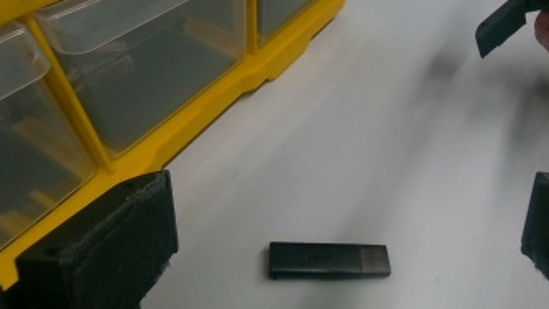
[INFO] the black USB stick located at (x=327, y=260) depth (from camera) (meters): 0.178
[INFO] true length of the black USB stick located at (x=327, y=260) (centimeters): 6.1
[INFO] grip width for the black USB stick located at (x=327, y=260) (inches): 0.7
